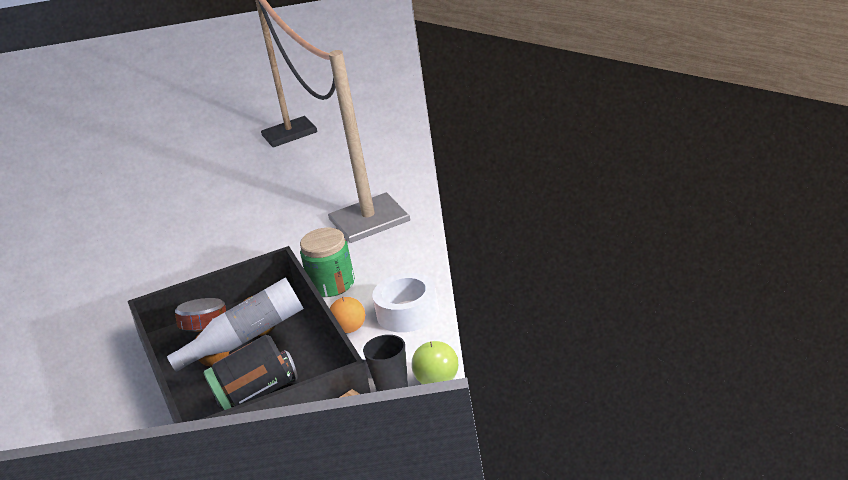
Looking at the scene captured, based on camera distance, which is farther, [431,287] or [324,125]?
[324,125]

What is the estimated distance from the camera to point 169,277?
2570 mm

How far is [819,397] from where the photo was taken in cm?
342.6

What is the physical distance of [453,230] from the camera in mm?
4340

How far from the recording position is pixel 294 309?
2246mm

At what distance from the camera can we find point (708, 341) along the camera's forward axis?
3.679 meters

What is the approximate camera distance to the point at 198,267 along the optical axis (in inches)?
101.76

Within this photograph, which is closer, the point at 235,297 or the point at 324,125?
the point at 235,297

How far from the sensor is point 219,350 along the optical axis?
87.95 inches

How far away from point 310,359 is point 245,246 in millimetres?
418

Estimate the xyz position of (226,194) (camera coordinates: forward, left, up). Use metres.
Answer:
(2.806, 0.405, 0.093)

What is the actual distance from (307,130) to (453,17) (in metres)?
2.776

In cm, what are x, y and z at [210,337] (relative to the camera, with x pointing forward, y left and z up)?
(222.5, 34.7, -15.9)

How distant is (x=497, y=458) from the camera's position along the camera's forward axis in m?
3.416

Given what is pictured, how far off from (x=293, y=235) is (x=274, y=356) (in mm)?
556

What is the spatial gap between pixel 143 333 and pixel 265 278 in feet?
0.869

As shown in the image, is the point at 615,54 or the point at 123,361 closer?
the point at 123,361
